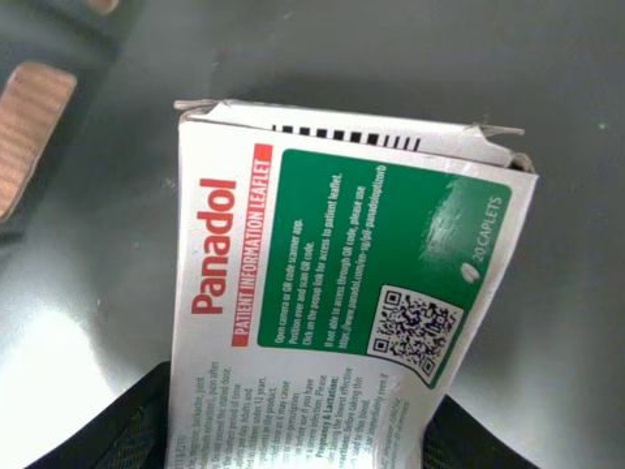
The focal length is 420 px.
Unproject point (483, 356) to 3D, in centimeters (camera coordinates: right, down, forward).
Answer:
(4.1, 3.0, 10.6)

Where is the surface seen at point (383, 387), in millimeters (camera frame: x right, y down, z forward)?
(12, 26, 73)

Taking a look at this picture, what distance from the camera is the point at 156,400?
0.076 meters

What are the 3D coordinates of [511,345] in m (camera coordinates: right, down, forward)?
(0.048, 0.027, 0.106)

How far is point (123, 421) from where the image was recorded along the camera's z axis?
6.5 cm

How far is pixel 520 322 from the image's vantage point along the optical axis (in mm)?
105

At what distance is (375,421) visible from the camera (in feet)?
0.243

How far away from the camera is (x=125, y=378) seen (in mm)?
100

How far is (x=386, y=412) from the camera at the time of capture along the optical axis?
2.90 inches

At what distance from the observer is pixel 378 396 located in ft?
0.239

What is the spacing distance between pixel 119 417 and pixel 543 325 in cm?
9.5

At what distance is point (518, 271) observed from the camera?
0.334 feet

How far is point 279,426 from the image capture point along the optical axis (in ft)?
0.243
